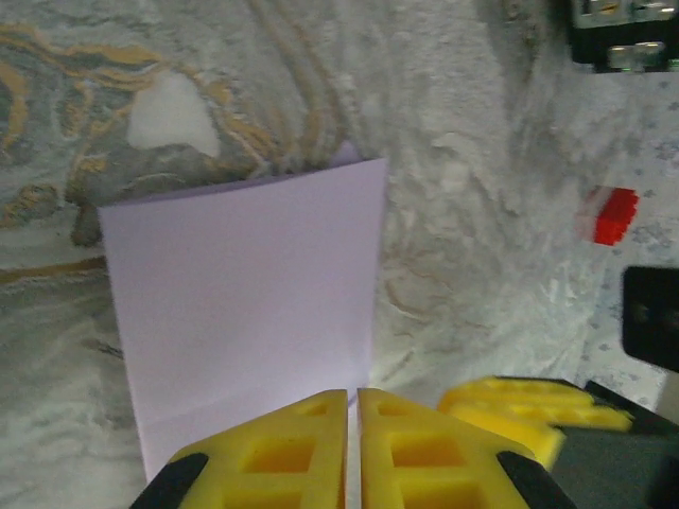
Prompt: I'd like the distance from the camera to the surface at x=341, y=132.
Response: 13.3 centimetres

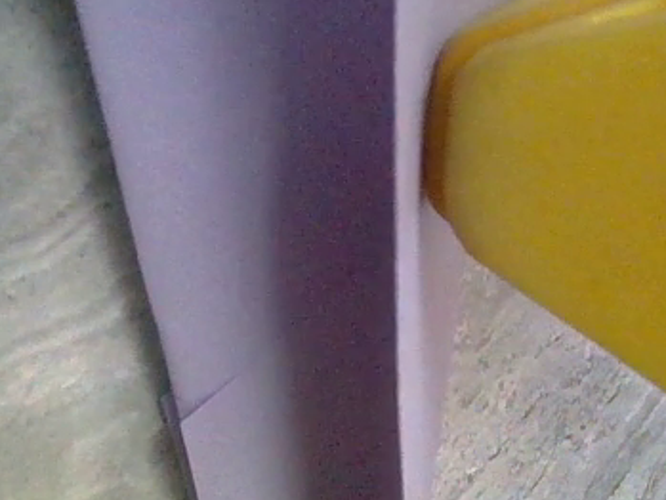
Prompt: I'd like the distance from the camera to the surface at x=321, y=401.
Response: 7.5 centimetres

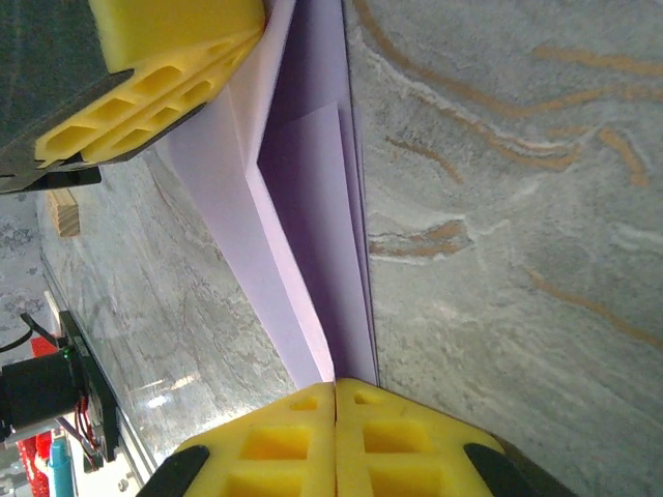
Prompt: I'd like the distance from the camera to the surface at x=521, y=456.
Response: 6.6 centimetres

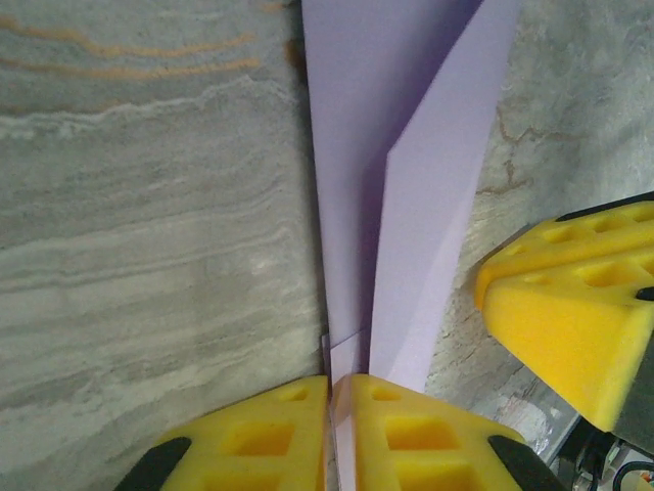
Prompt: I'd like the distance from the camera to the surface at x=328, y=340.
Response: 9.0 centimetres

